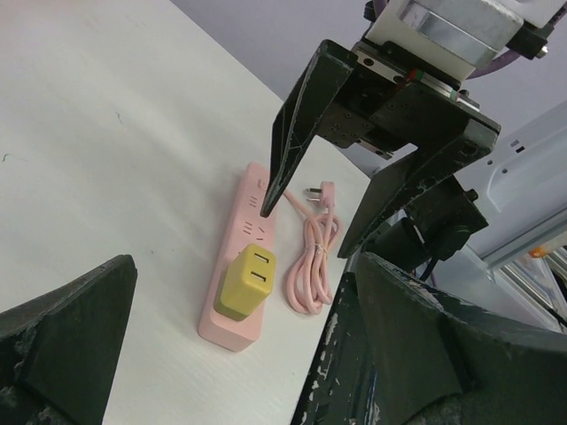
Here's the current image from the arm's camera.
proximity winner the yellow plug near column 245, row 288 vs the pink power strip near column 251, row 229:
The yellow plug
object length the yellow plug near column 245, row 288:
2.3 inches
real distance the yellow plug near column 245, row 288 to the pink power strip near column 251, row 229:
4.4 inches
